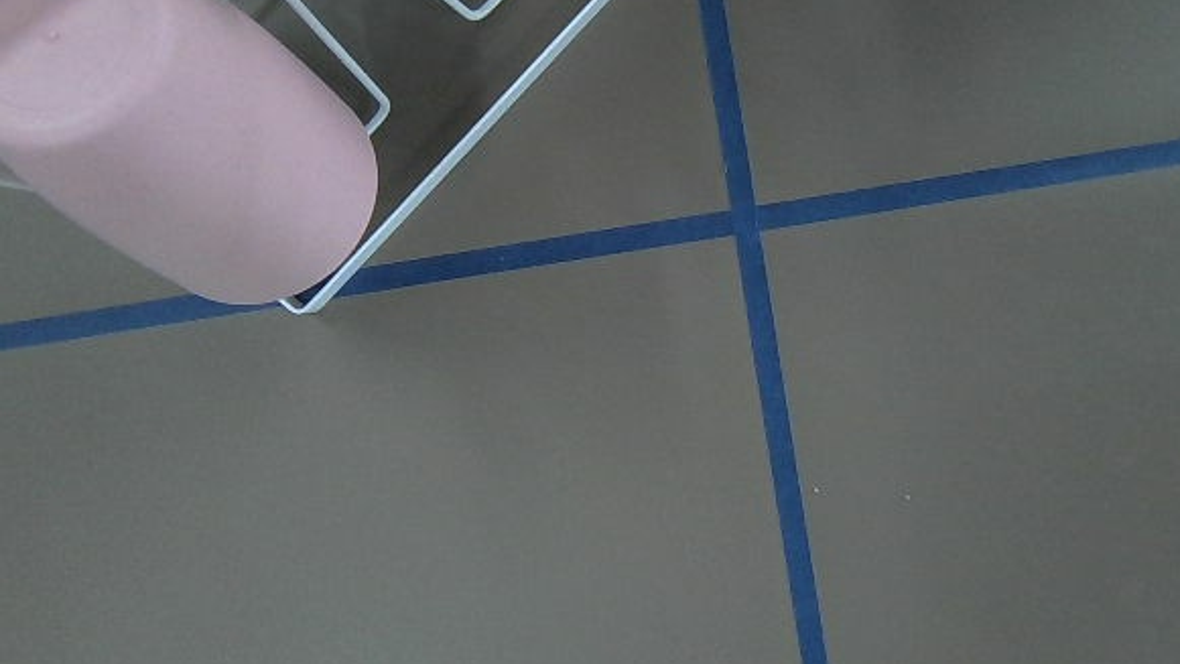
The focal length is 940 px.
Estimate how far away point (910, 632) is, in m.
0.362
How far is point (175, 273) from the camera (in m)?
0.259
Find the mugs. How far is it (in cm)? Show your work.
Location: (171, 122)
Opposite edges: (90, 232), (237, 11)
Apparent size = √((237 - 90)² + (232 - 11)²) = 265 px
Real size ≈ 6.6 cm
Depth = focal length · real size / apparent size = 940 · 6.6 / 265 = 23.4 cm
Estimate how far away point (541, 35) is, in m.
0.360
